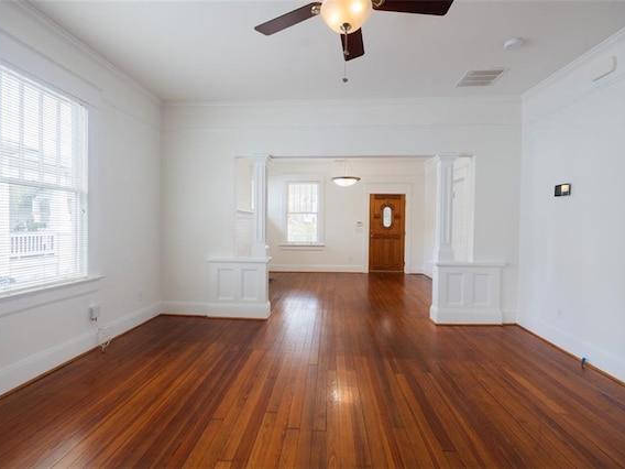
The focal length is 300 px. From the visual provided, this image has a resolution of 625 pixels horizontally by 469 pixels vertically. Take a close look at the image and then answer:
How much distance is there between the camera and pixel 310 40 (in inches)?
103

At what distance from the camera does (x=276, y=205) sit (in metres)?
7.95

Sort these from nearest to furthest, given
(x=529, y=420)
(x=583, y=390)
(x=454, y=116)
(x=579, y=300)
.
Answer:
1. (x=529, y=420)
2. (x=583, y=390)
3. (x=579, y=300)
4. (x=454, y=116)

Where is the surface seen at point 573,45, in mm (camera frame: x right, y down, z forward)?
(2315, -1674, 2686)

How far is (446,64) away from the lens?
9.94 feet

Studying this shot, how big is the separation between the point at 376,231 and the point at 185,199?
17.0ft

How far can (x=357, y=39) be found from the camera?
6.54ft

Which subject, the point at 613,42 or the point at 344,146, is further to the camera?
the point at 344,146

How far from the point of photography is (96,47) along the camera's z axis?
111 inches

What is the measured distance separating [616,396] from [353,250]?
5.80 meters

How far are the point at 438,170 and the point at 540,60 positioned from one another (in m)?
1.47

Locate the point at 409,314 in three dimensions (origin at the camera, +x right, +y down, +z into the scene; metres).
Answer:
(1.38, 1.13, 4.27)

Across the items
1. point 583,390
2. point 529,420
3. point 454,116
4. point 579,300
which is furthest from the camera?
point 454,116

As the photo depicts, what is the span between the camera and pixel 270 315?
413cm

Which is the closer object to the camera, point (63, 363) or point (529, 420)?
point (529, 420)

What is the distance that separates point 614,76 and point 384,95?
2.08 meters

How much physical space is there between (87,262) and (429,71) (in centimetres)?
398

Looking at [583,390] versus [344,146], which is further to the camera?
[344,146]

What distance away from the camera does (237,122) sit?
13.2ft

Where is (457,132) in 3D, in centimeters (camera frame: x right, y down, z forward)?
(186, -131, 388)

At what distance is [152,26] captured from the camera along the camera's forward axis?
8.08 feet

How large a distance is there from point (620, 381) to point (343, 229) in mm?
5836

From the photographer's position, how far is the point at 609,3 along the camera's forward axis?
2184mm
